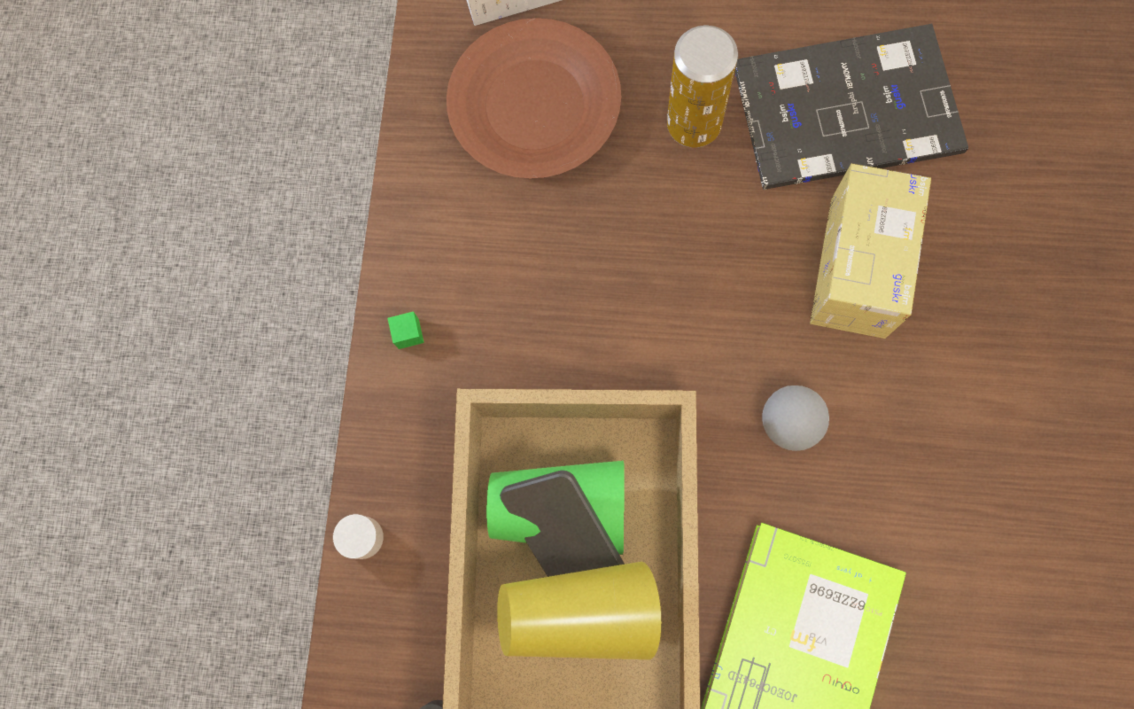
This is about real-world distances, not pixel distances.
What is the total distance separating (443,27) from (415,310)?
11.71 inches

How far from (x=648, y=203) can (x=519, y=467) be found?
10.99 inches

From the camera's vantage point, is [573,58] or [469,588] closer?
[469,588]

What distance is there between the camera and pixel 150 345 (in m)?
1.82

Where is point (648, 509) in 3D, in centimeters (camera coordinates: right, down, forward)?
(7.2, 13.7, 86.2)

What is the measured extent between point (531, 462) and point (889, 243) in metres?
0.36

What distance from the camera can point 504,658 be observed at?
839mm

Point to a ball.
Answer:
[796,417]

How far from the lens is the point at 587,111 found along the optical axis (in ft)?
3.11

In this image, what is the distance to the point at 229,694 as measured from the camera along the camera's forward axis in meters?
1.67

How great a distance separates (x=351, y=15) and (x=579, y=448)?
4.575ft

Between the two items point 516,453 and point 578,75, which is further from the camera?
point 578,75

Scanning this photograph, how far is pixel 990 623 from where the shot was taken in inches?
32.63

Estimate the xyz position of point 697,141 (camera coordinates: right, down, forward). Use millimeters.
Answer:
(124, -202, 923)

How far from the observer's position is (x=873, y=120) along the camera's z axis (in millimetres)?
926

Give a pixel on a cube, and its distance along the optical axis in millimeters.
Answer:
[406, 330], 888 millimeters

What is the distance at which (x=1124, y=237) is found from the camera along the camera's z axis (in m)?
0.90

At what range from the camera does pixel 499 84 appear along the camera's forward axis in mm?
962

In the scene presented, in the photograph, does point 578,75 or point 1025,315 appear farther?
point 578,75
